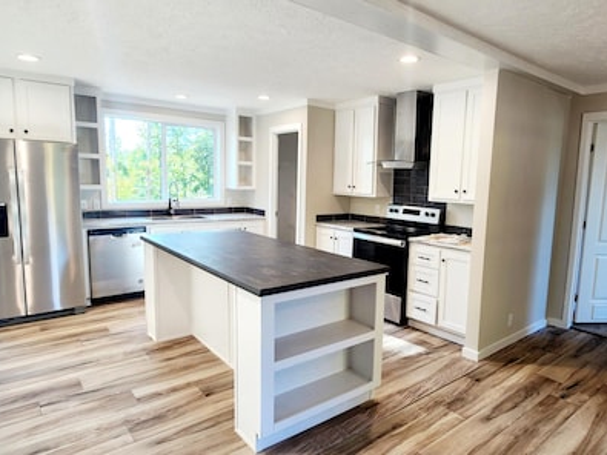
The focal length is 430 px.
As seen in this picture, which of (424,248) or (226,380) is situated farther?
(424,248)

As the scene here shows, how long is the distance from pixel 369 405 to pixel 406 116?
8.96ft

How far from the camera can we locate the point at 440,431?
2.38 metres

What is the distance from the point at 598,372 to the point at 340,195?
3.19 m

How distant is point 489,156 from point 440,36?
3.76ft

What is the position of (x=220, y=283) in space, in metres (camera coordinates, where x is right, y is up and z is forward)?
(-0.60, -0.41, 3.16)

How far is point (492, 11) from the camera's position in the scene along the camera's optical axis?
2.11 m

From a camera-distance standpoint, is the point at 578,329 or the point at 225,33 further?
the point at 578,329

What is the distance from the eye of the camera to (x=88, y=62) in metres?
3.51

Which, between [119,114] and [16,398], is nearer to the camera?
[16,398]

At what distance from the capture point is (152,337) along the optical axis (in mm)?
3682

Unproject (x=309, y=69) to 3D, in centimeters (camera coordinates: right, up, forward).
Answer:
(6, 127, 346)

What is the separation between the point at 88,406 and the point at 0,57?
2734mm

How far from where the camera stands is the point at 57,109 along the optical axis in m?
4.13

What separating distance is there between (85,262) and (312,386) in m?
2.95

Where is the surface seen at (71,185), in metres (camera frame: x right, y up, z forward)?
(-2.13, 0.39, 4.10)

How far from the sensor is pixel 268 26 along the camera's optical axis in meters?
2.52

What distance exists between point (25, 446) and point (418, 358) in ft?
8.41

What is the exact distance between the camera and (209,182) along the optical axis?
19.2 ft

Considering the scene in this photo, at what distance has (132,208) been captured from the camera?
525 cm

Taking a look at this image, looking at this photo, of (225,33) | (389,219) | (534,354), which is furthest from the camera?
(389,219)

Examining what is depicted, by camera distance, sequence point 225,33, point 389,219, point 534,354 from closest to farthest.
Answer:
point 225,33 < point 534,354 < point 389,219

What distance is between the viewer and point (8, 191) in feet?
12.6
